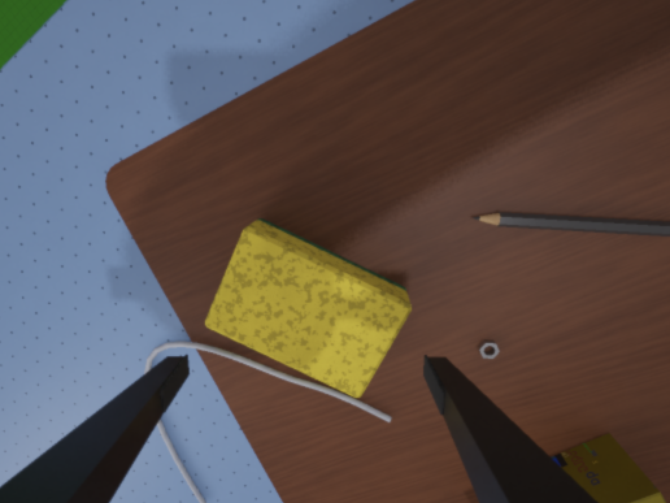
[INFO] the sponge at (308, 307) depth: 8.9 inches
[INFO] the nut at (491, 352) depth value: 10.1 inches
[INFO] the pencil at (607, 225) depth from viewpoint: 9.1 inches
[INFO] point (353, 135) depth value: 9.3 inches
